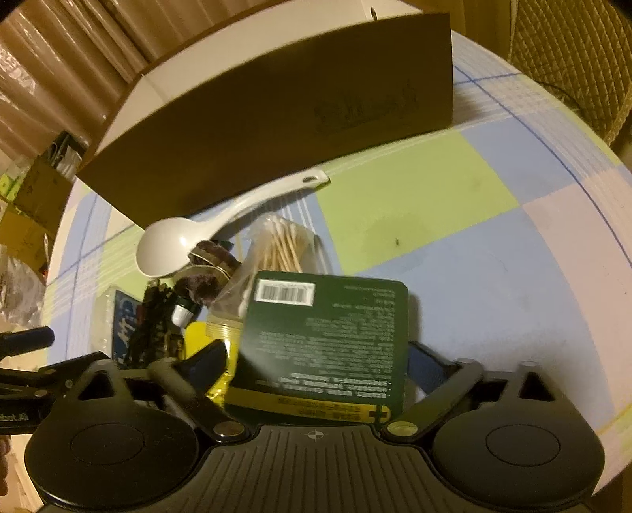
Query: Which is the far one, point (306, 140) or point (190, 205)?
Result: Point (190, 205)
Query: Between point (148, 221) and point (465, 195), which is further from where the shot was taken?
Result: Point (148, 221)
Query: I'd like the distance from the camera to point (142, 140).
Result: Approximately 18.9 centimetres
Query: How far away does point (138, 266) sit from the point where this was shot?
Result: Approximately 22.1 centimetres
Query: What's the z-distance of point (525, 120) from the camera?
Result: Approximately 20.9 centimetres
